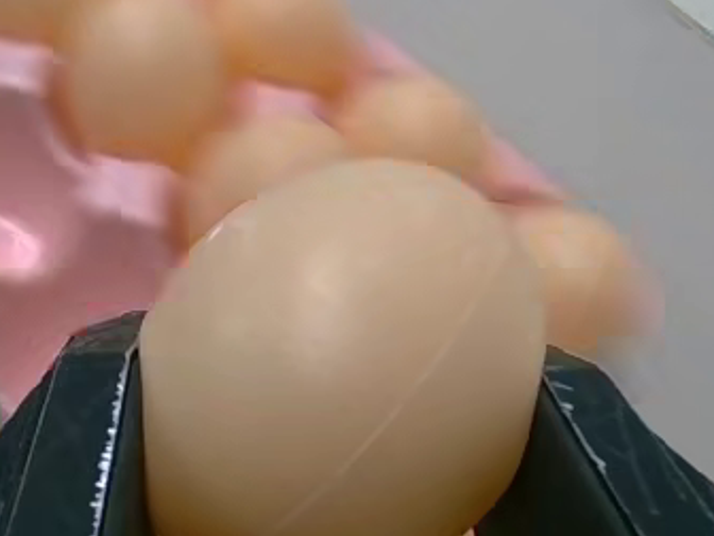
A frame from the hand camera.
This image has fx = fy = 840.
shallower of the spot at pixel (x=9, y=305) and the spot at pixel (x=234, y=364) ... the spot at pixel (x=234, y=364)
the spot at pixel (x=247, y=220) range from camera ... 3.2 inches
the spot at pixel (x=666, y=475) distance from lens ... 2.8 inches
